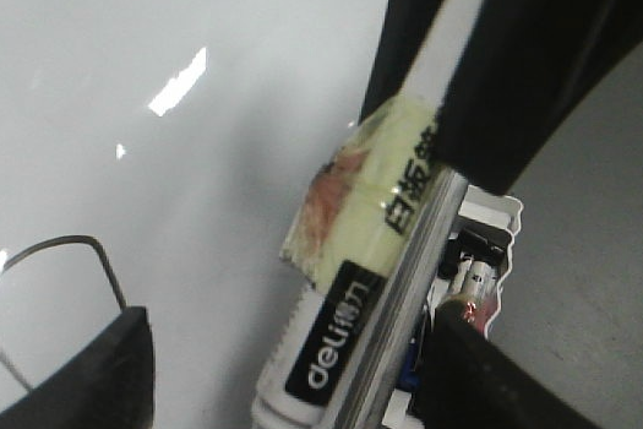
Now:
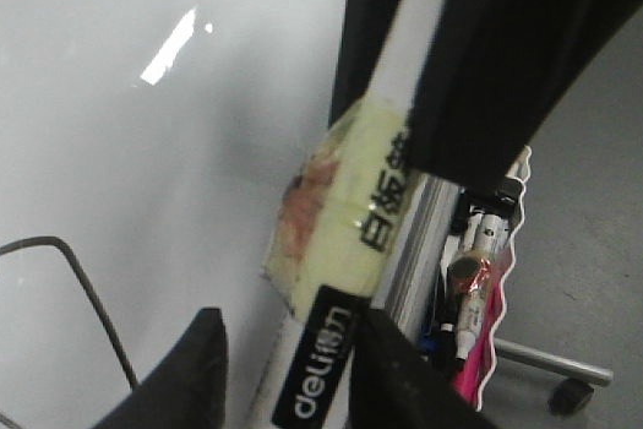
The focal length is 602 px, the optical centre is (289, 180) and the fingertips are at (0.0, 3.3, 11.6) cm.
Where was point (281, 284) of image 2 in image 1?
[303, 262]
